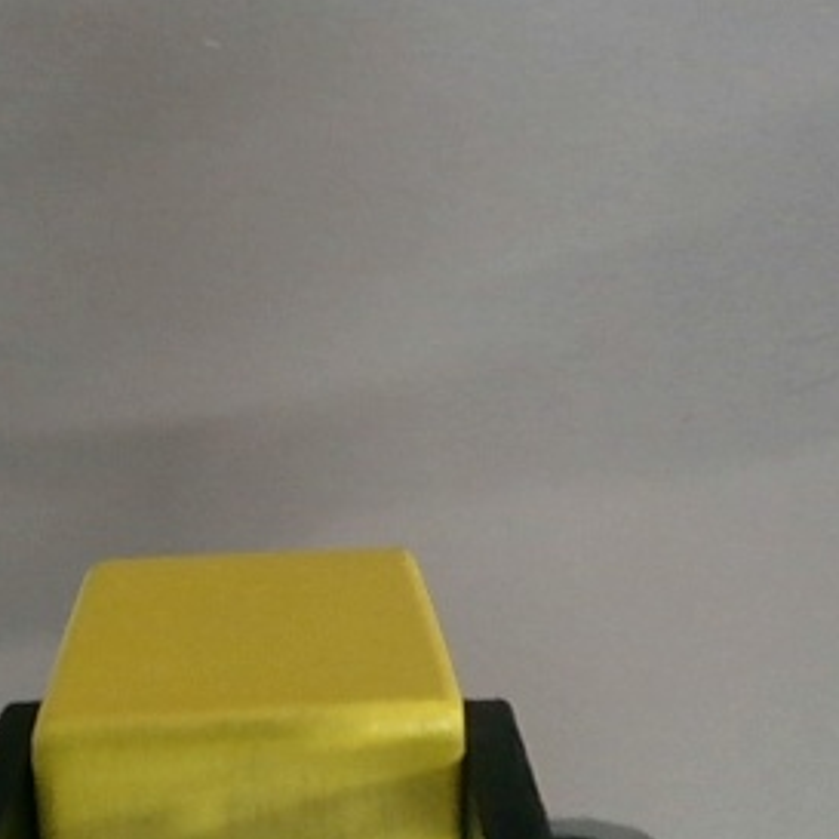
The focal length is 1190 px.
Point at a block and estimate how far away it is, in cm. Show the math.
Position in the image: (244, 797)
Opposite edges: (41, 818), (461, 799)
Span in the image = √((461 - 41)² + (818 - 799)²) = 420 px
Actual span ≈ 4.8 cm
Depth = focal length · actual span / span in the image = 1190 · 4.8 / 420 = 13.6 cm
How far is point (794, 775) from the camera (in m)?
0.317
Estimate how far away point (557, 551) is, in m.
0.289
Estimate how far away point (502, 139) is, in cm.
25.3
